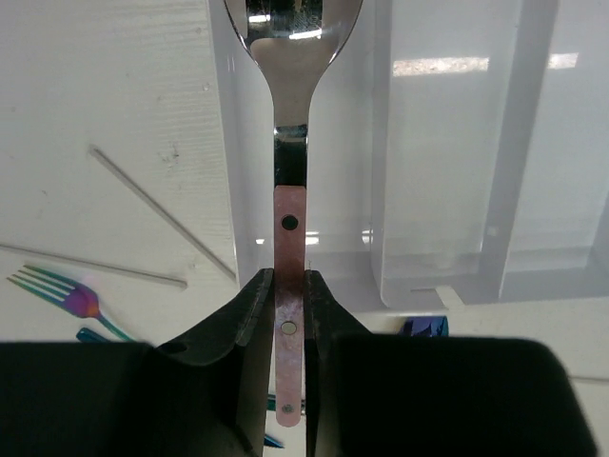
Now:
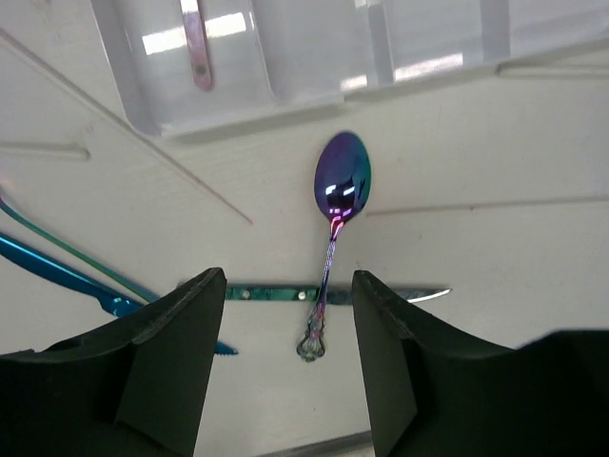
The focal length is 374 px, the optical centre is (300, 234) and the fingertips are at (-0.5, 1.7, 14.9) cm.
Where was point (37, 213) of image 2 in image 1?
[128, 322]
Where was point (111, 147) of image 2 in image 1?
[209, 281]
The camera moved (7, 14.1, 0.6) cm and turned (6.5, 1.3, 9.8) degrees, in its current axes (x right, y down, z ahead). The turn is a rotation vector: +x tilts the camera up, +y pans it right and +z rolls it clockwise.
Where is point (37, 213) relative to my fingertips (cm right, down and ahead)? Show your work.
Match in image 1: (128, 322)
Lens distortion: small
Without the rotation = (128, 322) rotated by (-6.5, -1.3, -9.8) degrees = (133, 400)
Disparity in y = 400 - 213 = 187 px
Pixels from centre = 400 - 234 = 166 px
Depth = (focal length · move down - pixels from centre · move ahead) / disparity = (374 · 14.1 - 166 · 0.6) / 187 = (5273.4 - 99.6) / 187 = 5173.8 / 187 = 27.7 cm
Right of the camera ≈ -19.9 cm
Down from the camera ≈ -1.6 cm
From the fingertips = (right, down, depth) - fingertips = (-19.9, -1.6, 27.7) - (-0.5, 1.7, 14.9) = (-19.4, -3.3, 12.8) cm
Between the fingers? no
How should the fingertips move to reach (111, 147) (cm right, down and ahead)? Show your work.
Match in image 1: (209, 281)
Lens distortion: small
Without the rotation = (209, 281) rotated by (-6.5, -1.3, -9.8) degrees = (211, 341)
Disparity in y = 341 - 147 = 194 px
Pixels from centre = 341 - 234 = 107 px
Depth = (focal length · move down - pixels from centre · move ahead) / disparity = (374 · 14.1 - 107 · 0.6) / 194 = (5273.4 - 64.2) / 194 = 5209.2 / 194 = 26.9 cm
Right of the camera ≈ -13.8 cm
Down from the camera ≈ -6.4 cm
From the fingertips = (right, down, depth) - fingertips = (-13.8, -6.4, 26.9) - (-0.5, 1.7, 14.9) = (-13.3, -8.1, 12.0) cm
Between the fingers? no
